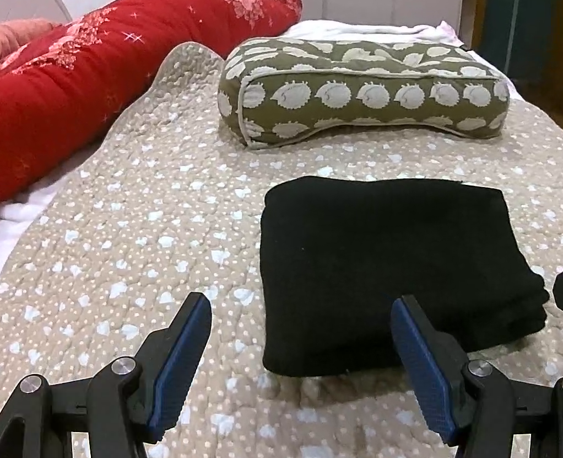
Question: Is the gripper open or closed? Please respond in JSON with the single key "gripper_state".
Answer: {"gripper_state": "open"}

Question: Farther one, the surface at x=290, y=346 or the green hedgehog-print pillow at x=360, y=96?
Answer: green hedgehog-print pillow at x=360, y=96

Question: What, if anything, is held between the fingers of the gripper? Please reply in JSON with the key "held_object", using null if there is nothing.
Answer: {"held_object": null}

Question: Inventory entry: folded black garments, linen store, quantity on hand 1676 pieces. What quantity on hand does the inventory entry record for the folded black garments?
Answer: 1676 pieces

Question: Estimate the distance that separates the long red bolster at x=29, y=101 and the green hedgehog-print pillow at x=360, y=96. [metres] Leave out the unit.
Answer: 0.436

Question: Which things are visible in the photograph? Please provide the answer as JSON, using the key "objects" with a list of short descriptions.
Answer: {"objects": ["folded black cloth", "green patterned cushion", "red cushion with a floral pattern", "beige patterned bed cover", "gripper fingers"]}

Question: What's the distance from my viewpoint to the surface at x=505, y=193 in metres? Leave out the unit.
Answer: 0.334

